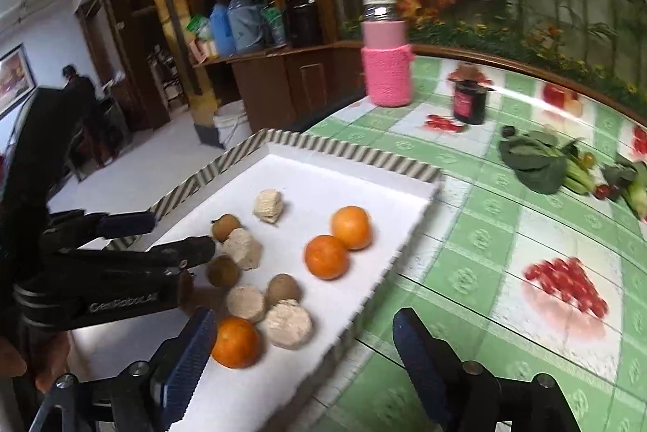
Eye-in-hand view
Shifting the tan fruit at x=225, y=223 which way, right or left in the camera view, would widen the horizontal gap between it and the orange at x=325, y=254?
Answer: left
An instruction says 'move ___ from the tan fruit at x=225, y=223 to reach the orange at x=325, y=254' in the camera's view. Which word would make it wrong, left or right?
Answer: left
